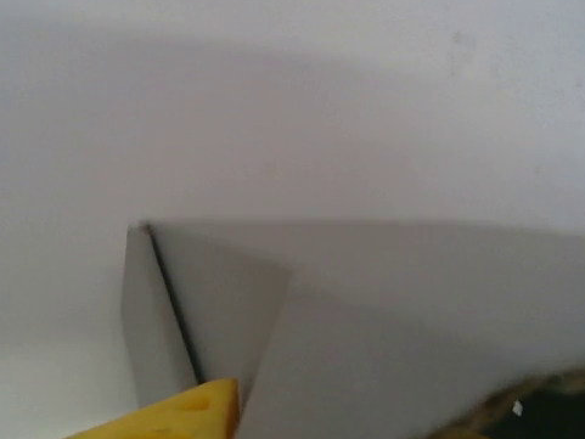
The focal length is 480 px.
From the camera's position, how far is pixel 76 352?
6.24 inches

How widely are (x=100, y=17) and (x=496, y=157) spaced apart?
236 millimetres

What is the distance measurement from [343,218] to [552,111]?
0.21 meters

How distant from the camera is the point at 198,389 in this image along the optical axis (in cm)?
8.2

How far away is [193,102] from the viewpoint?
0.693 ft

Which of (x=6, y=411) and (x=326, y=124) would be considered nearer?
(x=6, y=411)

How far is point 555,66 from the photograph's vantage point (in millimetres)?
369

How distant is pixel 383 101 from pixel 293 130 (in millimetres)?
66

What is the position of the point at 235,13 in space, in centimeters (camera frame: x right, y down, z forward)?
(-2.9, -10.3, 23.8)

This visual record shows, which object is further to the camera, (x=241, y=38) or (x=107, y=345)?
(x=241, y=38)

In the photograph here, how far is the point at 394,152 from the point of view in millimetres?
261

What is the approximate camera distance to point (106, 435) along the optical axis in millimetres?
67

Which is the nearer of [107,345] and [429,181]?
[107,345]

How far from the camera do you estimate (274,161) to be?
22.2 centimetres

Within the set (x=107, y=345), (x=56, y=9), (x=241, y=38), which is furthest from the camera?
(x=241, y=38)

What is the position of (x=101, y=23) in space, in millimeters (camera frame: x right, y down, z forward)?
(-83, -85, 201)

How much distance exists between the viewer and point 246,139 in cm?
21.8

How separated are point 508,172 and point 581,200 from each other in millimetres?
69

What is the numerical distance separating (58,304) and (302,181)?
0.12 metres

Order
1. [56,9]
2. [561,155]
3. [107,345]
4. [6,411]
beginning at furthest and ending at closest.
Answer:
[561,155], [56,9], [107,345], [6,411]

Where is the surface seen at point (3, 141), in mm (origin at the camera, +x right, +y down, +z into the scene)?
(-106, -29, 167)

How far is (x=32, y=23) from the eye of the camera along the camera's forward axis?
0.19m
